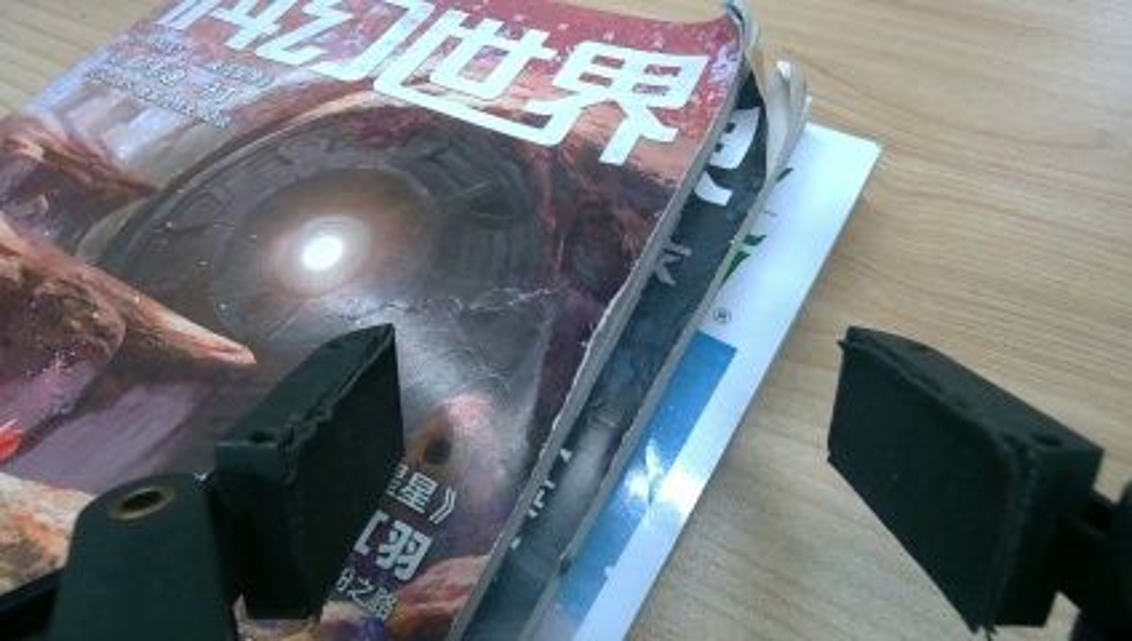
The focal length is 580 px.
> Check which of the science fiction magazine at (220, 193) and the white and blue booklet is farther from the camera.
the science fiction magazine
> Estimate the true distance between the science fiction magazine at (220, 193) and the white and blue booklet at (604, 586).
about 12.5 centimeters
